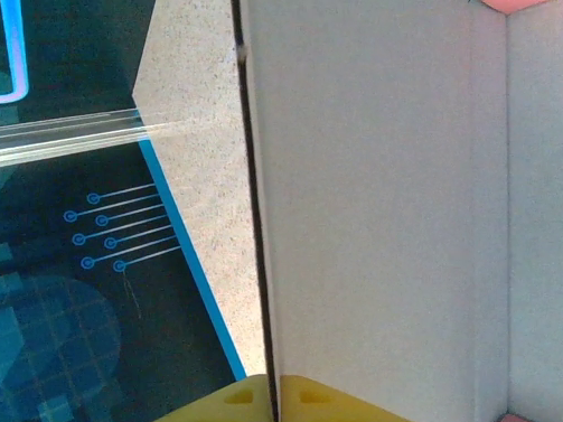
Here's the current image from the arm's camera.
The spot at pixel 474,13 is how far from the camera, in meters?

About 0.194 meters.

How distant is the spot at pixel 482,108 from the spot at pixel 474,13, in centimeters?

Close to 4.0 centimeters.

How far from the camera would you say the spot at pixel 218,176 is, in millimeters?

It's 490 millimeters away.

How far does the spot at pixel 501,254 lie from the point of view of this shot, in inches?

The spot at pixel 501,254 sits about 9.1 inches away.

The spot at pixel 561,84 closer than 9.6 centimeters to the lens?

no

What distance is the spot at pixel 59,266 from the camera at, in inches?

The spot at pixel 59,266 sits about 23.3 inches away.

